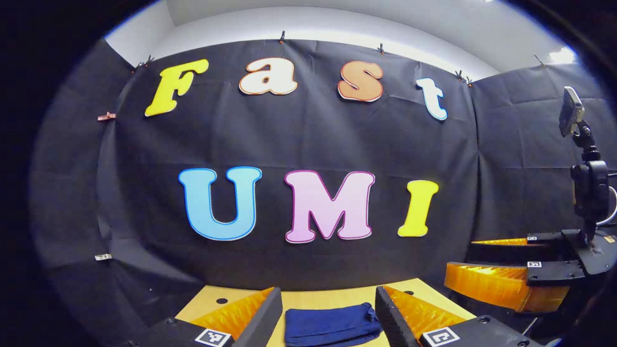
Query: Is it more than 29 centimetres from the camera to the surface at (433, 102)?
(A) Yes
(B) No
Result: A
Query: Give me the range from the camera to the surface at (365, 185).
(A) 64.8 centimetres
(B) 242.4 centimetres
(C) 125.3 centimetres
Result: A
Query: Give me the range from the camera to the surface at (278, 54).
(A) 183.7 centimetres
(B) 109.8 centimetres
(C) 307.2 centimetres
(D) 65.7 centimetres
Result: D
Query: Length of the straight line joining the surface at (365, 185) and the surface at (475, 161)?
(A) 36.8 centimetres
(B) 55.3 centimetres
(C) 24.5 centimetres
(D) 83.0 centimetres
Result: B
Query: What's the z-distance of the surface at (475, 161) from the camera?
(A) 32.5 centimetres
(B) 66.2 centimetres
Result: B
Query: Tell me if the surface at (245, 246) is nearer to the camera than 120 centimetres.
(A) Yes
(B) No
Result: A
